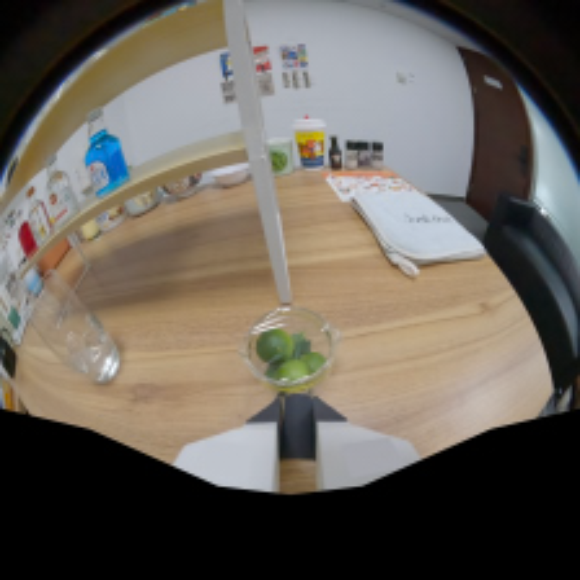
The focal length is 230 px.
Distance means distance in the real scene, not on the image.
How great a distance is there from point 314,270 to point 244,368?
14.1 centimetres

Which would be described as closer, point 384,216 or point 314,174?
point 384,216

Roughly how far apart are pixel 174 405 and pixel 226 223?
1.009 feet

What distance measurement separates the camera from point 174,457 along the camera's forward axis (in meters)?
0.133

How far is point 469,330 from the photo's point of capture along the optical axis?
18.3 cm

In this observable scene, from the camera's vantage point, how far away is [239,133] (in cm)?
22.1

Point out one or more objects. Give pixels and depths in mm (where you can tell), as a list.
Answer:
- light wooden bench [428, 337]: 188 mm
- thin white upright pole [260, 156]: 125 mm
- tall clear drinking glass [76, 330]
- yellow label [309, 143]: 474 mm
- blue-labelled bottle [107, 159]
- small clear glass bowl [291, 350]

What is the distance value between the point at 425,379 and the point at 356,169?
55.6 centimetres

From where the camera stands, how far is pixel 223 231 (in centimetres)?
36.0

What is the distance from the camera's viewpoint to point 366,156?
0.508 meters

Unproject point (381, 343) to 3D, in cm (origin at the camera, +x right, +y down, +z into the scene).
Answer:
(8.5, 4.8, 19.3)

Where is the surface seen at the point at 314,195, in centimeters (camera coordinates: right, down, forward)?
(4.9, -19.3, 42.3)

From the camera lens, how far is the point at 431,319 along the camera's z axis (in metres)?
0.201

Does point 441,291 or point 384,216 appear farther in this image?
point 384,216

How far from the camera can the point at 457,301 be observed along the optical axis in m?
0.210

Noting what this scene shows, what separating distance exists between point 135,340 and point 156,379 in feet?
0.226

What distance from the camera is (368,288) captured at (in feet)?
0.790

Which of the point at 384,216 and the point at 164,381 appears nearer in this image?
the point at 164,381
